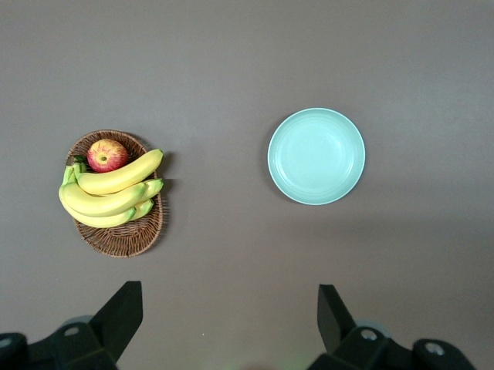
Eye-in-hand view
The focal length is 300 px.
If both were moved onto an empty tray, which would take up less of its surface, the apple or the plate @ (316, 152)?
the apple
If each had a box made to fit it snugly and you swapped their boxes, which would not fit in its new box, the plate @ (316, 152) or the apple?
the plate
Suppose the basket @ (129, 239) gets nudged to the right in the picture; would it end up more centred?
yes
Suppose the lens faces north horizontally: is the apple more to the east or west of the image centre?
west
